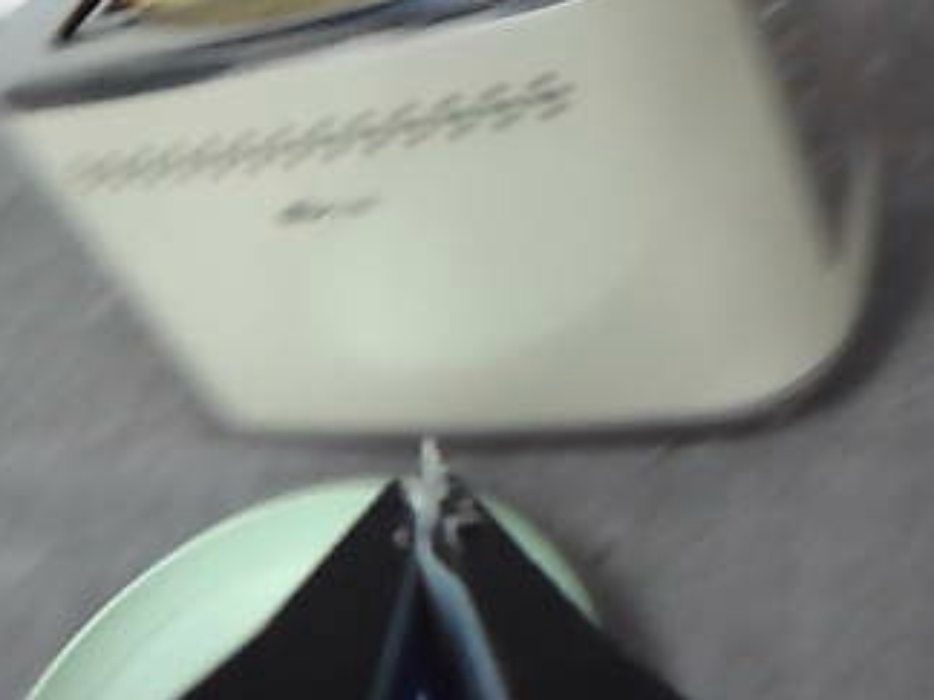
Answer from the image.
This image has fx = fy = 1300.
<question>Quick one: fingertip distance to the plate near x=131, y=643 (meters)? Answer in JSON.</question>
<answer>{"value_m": 0.318}</answer>
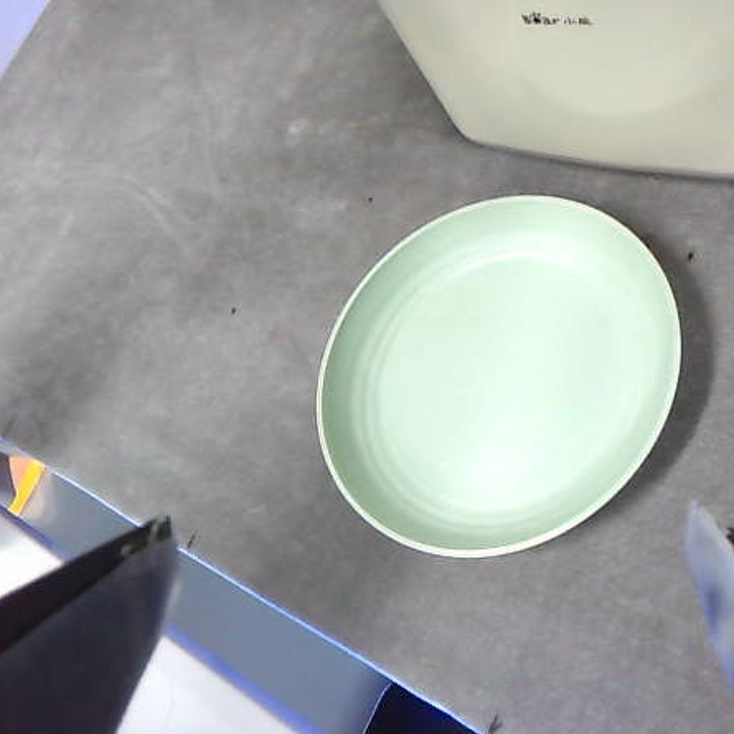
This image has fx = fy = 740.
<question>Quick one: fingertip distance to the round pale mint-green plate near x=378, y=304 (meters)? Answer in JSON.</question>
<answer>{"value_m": 0.306}</answer>
